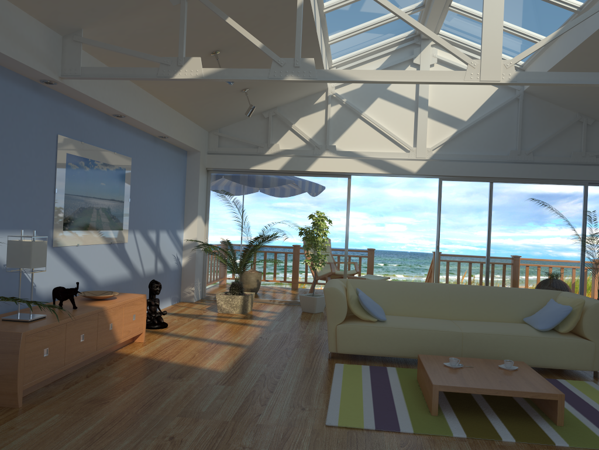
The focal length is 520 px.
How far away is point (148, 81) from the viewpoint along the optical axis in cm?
536

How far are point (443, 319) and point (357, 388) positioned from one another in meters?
1.57

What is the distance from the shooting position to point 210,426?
299 cm

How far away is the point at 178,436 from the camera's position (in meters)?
2.83

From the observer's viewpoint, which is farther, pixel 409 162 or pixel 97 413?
pixel 409 162

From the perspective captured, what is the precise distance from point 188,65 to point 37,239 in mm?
1822

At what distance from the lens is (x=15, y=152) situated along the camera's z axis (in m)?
3.81

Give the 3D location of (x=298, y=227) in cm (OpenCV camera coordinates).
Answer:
(-2, 3, 784)

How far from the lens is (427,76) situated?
12.1 ft

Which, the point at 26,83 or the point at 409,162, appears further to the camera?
the point at 409,162

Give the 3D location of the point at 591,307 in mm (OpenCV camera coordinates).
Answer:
(2473, 695, 4390)

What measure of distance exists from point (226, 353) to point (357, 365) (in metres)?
1.19

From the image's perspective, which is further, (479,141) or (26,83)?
(479,141)

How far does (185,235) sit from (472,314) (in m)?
4.27

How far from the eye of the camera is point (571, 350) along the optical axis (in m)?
4.35

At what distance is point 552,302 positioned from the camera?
4799mm

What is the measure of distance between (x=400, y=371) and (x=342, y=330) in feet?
1.98

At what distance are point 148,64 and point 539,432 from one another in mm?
4411

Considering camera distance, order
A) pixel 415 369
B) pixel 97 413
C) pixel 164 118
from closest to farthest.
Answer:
pixel 97 413 < pixel 415 369 < pixel 164 118

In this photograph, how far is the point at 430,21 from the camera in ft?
22.7

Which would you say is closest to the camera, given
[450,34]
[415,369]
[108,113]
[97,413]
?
[97,413]

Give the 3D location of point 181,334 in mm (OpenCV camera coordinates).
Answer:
(-1232, 1134, 5394)

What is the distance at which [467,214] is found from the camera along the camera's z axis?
751 centimetres
